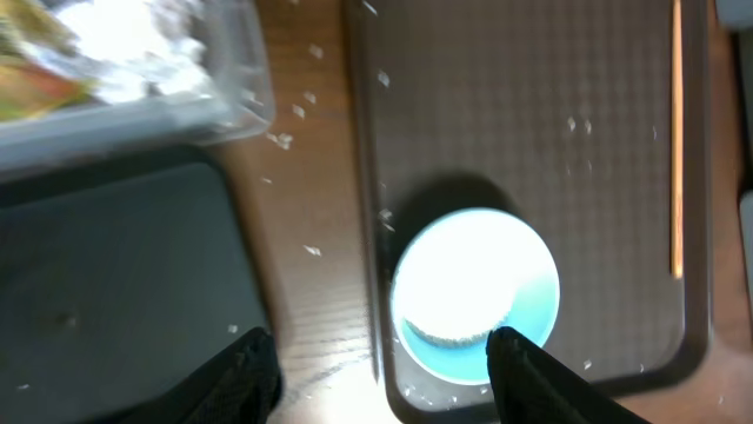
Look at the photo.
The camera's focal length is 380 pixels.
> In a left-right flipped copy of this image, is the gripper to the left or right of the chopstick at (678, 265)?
Right.
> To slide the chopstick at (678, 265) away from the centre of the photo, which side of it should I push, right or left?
Left.
